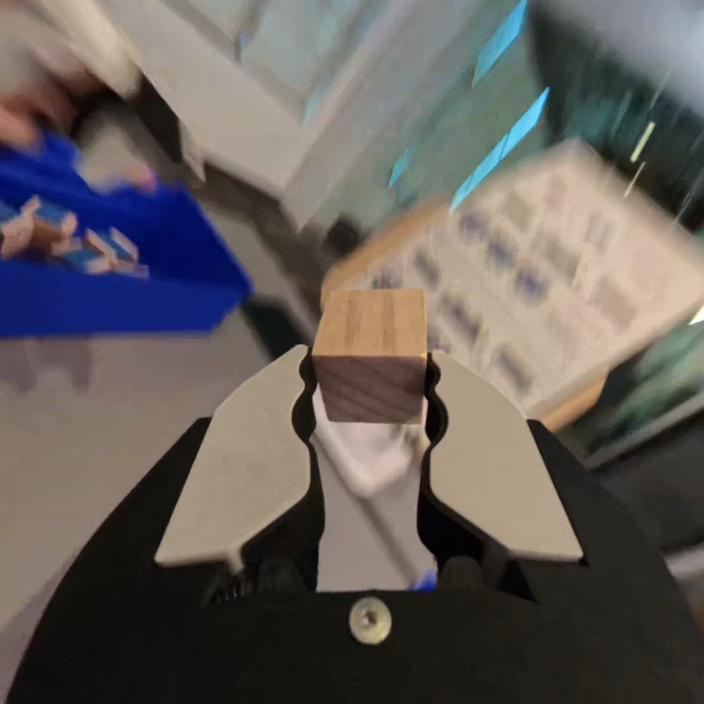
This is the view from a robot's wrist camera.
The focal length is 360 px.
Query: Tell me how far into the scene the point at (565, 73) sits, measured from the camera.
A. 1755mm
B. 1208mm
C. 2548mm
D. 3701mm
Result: D
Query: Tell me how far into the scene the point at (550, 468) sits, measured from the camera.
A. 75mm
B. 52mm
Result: A
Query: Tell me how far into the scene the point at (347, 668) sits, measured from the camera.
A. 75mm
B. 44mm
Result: B
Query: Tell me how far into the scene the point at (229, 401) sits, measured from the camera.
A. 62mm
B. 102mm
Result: B
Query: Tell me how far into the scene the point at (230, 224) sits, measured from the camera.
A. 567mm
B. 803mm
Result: B
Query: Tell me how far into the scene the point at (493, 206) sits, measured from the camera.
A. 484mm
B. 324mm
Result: A
